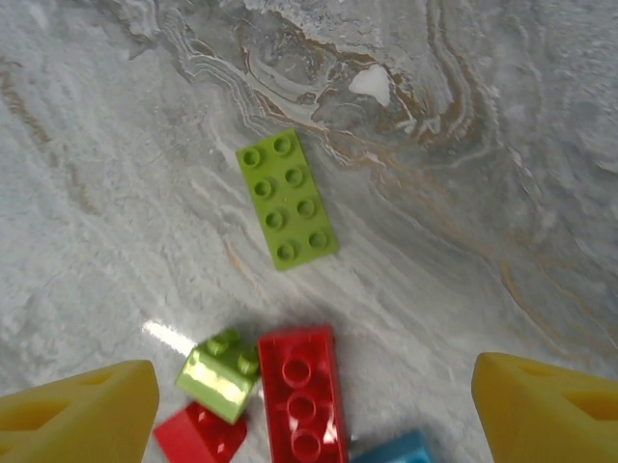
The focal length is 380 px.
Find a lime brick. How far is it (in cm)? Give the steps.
Position in the image: (293, 217)
Edge pixels: (263, 140), (308, 261)
Size in the image = √((308 − 263)² + (261 − 140)²) = 129 px
Actual size ≈ 6.3 cm
Distance = focal length × actual size ÷ size in the image = 380 × 6.3 ÷ 129 = 18.6 cm
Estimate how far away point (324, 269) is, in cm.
18.6
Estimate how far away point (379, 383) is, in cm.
18.0
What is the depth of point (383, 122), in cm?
18.5
